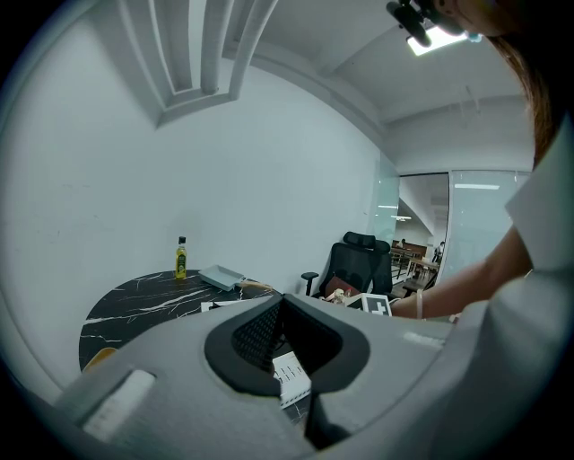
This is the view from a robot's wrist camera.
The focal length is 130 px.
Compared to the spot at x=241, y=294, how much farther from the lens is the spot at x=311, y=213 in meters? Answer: 0.70 m.
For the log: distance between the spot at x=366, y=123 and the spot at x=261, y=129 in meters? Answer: 1.87 m.
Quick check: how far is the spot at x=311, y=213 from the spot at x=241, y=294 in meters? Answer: 0.96 m.
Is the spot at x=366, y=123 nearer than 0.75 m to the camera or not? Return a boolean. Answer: False
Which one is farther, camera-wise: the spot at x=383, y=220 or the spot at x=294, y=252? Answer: The spot at x=383, y=220.
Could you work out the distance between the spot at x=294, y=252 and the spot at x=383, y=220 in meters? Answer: 1.74 m.
